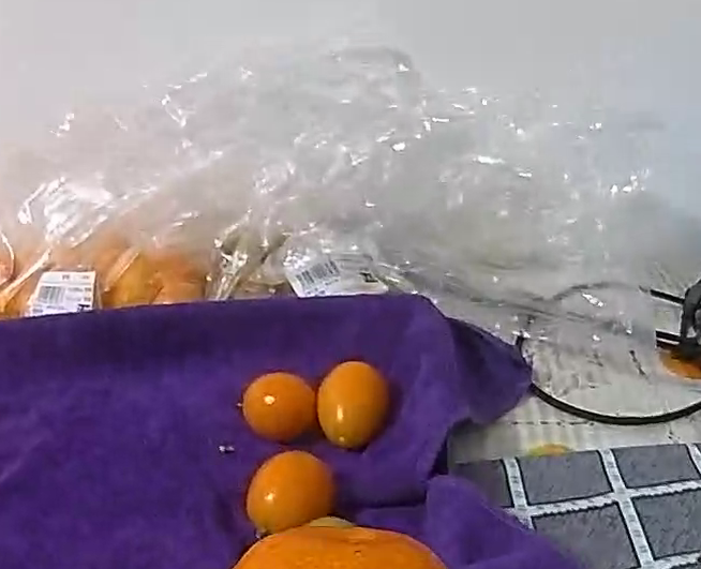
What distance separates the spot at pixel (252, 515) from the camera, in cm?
Maybe 22.8cm.
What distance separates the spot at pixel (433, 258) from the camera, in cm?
Maybe 37.9cm.
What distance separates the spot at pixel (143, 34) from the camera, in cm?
Maybe 43.9cm.
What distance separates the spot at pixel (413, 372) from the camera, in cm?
Maybe 29.3cm.
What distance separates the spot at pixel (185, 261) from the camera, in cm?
Maybe 42.0cm.
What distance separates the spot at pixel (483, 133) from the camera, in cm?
Maybe 37.9cm.
